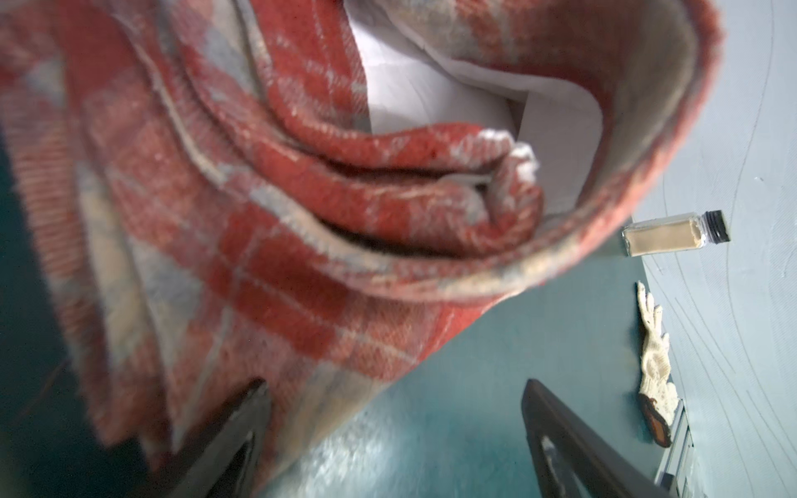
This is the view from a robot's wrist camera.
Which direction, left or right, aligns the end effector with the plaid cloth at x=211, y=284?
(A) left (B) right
A

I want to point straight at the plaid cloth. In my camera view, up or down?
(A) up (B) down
A

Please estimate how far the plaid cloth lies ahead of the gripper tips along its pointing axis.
0.3 inches

